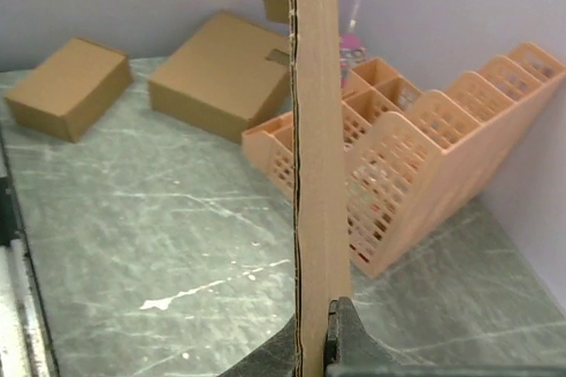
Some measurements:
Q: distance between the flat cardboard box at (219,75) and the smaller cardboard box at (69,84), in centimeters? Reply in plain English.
Taking depth into account, the flat cardboard box at (219,75) and the smaller cardboard box at (69,84) are 23.1 centimeters apart.
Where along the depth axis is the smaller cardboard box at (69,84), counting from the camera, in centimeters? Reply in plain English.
The camera is separated from the smaller cardboard box at (69,84) by 70.2 centimeters.
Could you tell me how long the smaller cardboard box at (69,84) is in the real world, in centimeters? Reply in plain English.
The length of the smaller cardboard box at (69,84) is about 18.9 centimeters.
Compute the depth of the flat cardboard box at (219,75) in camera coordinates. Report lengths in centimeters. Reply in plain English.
The camera is separated from the flat cardboard box at (219,75) by 78.0 centimeters.
